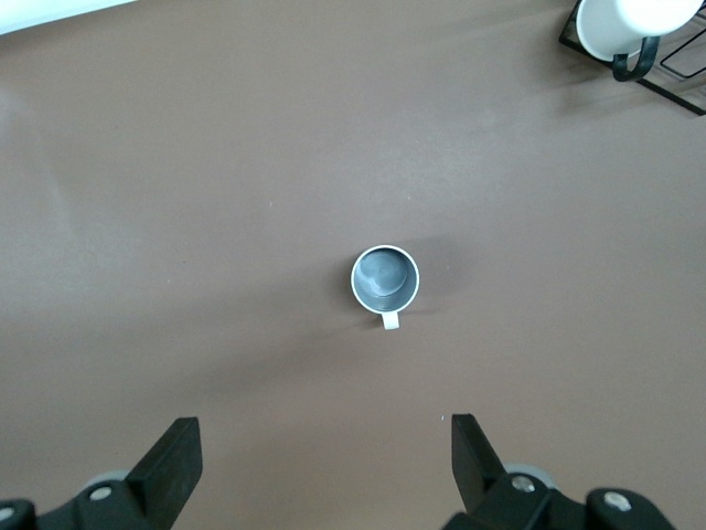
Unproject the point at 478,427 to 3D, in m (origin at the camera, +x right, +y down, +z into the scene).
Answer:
(0.039, 0.051, 0.135)

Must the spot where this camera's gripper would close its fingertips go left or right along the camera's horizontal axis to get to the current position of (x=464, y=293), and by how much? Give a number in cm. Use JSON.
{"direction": "right", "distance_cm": 16.6}

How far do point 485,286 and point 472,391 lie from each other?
15.6 cm

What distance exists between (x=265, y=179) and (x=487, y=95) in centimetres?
32.4

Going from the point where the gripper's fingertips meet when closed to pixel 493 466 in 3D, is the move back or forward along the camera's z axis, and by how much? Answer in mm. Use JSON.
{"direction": "back", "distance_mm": 49}

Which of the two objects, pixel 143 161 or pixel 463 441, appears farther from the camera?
pixel 143 161

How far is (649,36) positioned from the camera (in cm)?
43.3

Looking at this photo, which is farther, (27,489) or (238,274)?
(27,489)

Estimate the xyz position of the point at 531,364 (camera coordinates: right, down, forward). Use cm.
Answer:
(25.4, 14.2, 61.6)

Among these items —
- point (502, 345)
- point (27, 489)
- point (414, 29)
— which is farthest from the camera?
point (27, 489)

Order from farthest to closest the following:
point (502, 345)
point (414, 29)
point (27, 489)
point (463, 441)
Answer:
point (27, 489) > point (502, 345) > point (414, 29) > point (463, 441)

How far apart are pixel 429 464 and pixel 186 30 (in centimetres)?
70.7

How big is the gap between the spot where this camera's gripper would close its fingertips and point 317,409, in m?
0.492

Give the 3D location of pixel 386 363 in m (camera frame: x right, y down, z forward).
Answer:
(0.045, 0.141, 0.620)

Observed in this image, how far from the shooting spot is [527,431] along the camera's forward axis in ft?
2.061

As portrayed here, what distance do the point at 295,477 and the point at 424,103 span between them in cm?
57.6

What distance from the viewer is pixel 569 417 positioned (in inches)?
24.57

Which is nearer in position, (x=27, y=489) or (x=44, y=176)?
(x=44, y=176)

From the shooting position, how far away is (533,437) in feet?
2.064

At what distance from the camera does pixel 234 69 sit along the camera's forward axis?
0.578 meters

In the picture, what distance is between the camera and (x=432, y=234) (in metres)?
0.598

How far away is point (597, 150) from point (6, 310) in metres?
0.875

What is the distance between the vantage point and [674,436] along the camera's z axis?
62.4cm

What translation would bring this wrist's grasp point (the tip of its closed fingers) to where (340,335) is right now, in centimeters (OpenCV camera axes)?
(-1.1, 3.9, 45.3)

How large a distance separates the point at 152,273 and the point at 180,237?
0.066 metres

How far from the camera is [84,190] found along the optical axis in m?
0.600

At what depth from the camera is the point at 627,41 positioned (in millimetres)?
455
